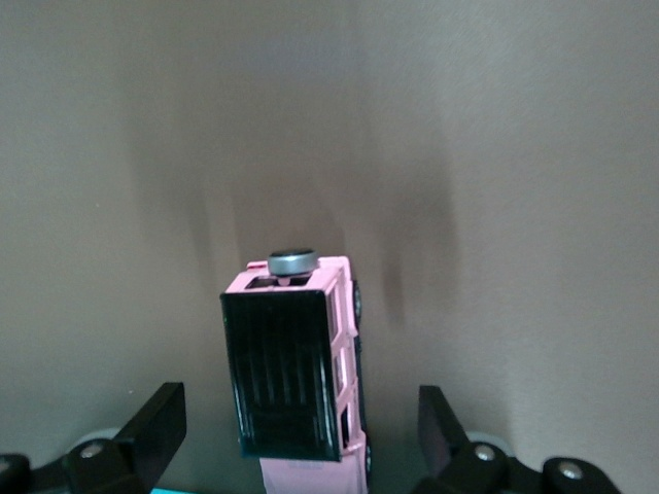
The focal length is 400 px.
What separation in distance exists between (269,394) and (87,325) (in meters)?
0.14

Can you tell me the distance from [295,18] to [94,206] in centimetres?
14.7

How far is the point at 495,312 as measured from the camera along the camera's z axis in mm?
186

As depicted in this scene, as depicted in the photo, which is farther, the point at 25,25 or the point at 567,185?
the point at 25,25

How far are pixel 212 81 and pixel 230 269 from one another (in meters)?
0.10

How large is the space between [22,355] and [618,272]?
1.081ft

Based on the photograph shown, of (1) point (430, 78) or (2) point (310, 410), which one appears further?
(1) point (430, 78)

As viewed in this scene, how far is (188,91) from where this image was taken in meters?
0.20

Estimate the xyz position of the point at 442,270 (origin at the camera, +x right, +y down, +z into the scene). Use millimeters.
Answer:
(52, 10, 188)

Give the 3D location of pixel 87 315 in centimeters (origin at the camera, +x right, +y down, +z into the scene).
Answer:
(-14.3, 3.9, 23.0)

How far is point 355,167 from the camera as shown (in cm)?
18.9

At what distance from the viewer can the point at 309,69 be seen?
0.19 m

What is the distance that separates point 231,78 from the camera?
19.5cm

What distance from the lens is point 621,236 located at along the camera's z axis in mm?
172

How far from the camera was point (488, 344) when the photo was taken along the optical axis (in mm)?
189

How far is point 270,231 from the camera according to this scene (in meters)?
0.20

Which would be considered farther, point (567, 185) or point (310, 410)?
point (567, 185)

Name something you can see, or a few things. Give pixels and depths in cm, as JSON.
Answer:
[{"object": "pink jeep toy", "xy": [305, 360], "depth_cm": 14.9}]
